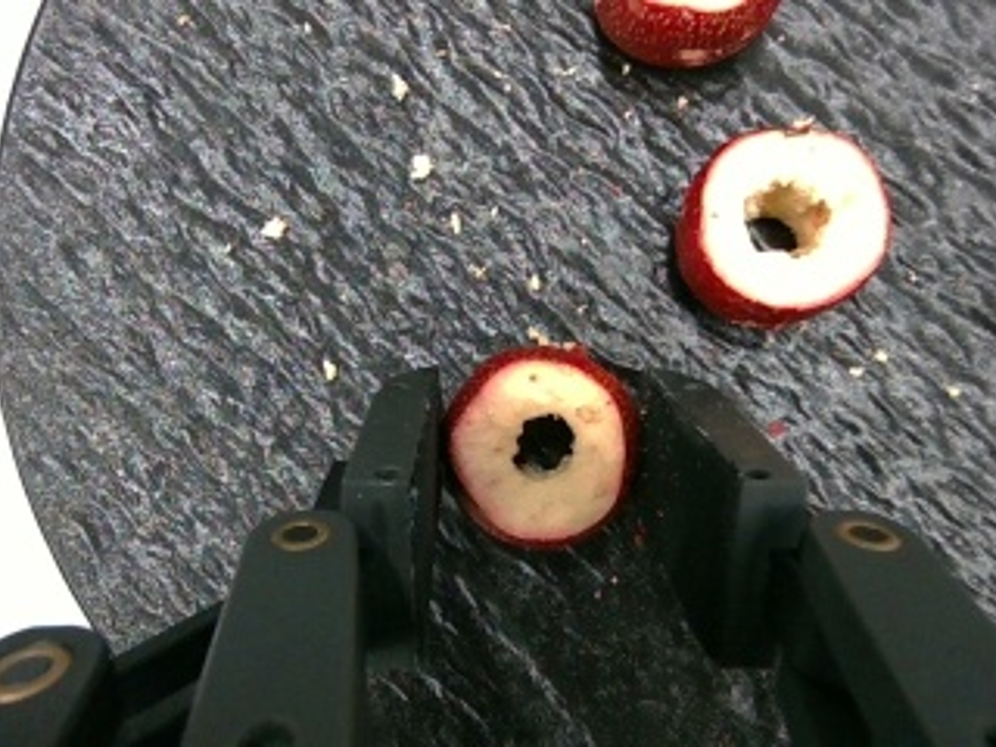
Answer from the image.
Is there more horizontal room between the black slate plate at [210, 119] and the left edge of the photo than between it and the right edge?
no
If the image were mirrored left to right before planning, on which side, left or right, would the black slate plate at [210, 119] appear?
right
